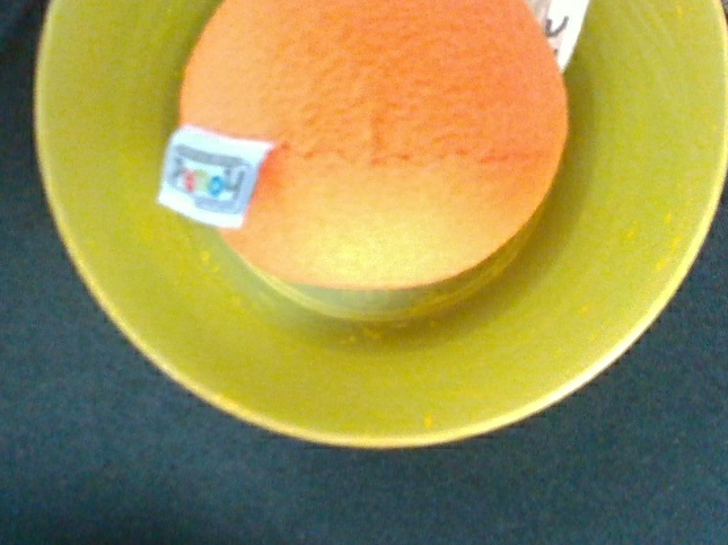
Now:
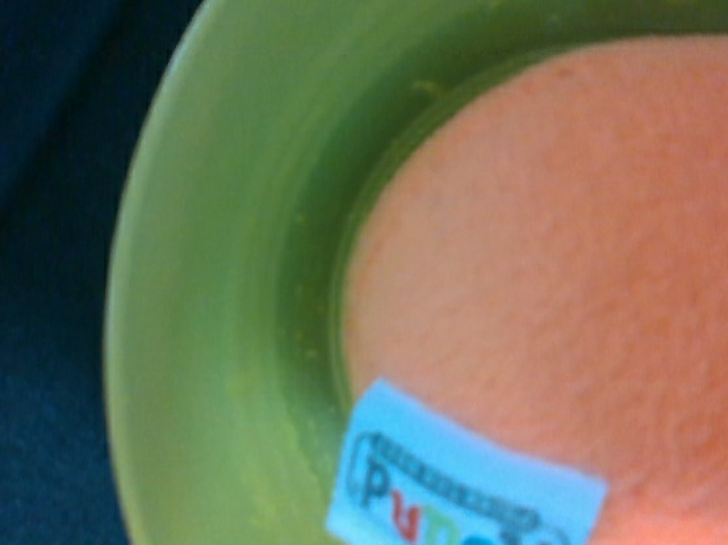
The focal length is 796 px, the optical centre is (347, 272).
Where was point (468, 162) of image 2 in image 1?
[230, 2]
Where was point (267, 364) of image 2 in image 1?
[153, 160]
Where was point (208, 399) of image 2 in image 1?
[104, 156]
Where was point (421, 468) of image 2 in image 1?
[196, 153]
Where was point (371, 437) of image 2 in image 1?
[176, 147]
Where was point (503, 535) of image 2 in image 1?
[226, 171]
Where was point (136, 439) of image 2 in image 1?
[54, 153]
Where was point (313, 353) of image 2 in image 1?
hidden
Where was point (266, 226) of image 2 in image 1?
[148, 70]
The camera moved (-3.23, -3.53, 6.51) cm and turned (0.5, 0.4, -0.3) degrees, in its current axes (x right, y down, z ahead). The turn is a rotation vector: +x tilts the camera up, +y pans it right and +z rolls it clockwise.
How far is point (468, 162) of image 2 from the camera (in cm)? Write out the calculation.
Same point in image 1: (230, 2)
Lens distortion: small
With the camera's turn undone = (230, 2) rotated by (-0.5, -0.4, 0.3) degrees = (226, 9)
Parallax in x = 226 - 468 = -242 px
Pixels from centre = 226 - 347 = -121 px
Depth = (focal length · move right - pixels from centre · move ahead) / parallax = (796 · (-3.23) - (-121) · 6.51) / (-242) = (-2571.08 - (-787.71)) / (-242) = -1783.37 / (-242) = 7.4 cm
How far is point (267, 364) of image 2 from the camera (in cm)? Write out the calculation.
Same point in image 1: (153, 160)
Lens distortion: small
With the camera's turn undone = (153, 160) rotated by (-0.5, -0.4, 0.3) degrees = (148, 166)
Parallax in y = 166 - 364 = -198 px
Pixels from centre = 166 - 272 = -106 px
Depth = (focal length · move down - pixels from centre · move ahead) / parallax = (796 · (-3.53) - (-106) · 6.51) / (-198) = (-2809.88 - (-690.06)) / (-198) = -2119.82 / (-198) = 10.7 cm
